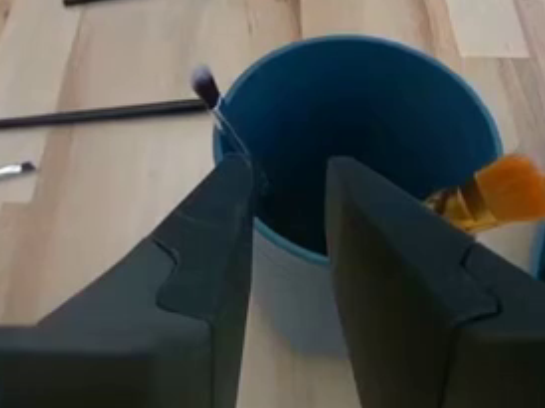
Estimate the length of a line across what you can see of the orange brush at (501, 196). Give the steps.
Actual size ≈ 1.3 cm
Edge pixels: (495, 163), (506, 221)
Size in the image = √((506 - 495)² + (221 - 163)²) = 59 px
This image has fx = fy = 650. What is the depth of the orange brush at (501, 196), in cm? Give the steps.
Distance from the camera = focal length · actual size / size in the image = 650 · 1.3 / 59 = 14.3 cm
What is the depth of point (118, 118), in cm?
35.3
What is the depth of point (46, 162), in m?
0.336
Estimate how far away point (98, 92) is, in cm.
36.4
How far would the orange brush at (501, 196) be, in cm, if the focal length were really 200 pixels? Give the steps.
Distance from the camera = focal length · actual size / size in the image = 200 · 1.3 / 59 = 4.4 cm
